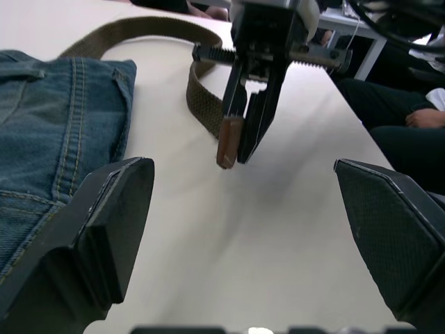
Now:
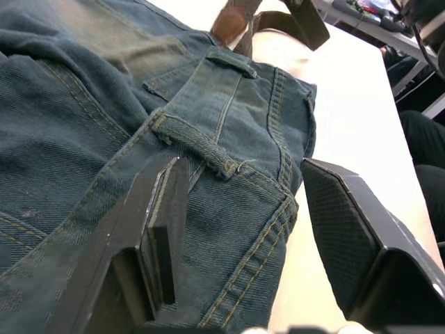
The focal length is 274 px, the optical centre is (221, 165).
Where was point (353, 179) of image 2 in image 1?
on the gripper
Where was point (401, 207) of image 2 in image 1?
hidden
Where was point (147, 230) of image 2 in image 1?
on the gripper
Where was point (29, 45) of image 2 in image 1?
out of view
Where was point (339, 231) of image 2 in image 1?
on the gripper
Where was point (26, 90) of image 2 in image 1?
out of view
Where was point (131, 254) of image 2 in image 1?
on the gripper
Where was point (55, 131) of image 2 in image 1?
out of view
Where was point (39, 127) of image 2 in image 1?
out of view
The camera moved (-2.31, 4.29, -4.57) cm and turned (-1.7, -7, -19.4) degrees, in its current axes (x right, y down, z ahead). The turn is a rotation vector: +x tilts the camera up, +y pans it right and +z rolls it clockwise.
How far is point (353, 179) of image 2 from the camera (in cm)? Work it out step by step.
Same point in image 1: it moves with the camera, so can't triangulate
Depth ≈ 7.3 cm
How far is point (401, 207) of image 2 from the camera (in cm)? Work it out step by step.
Same point in image 1: hidden, so can't triangulate
Depth ≈ 26.0 cm
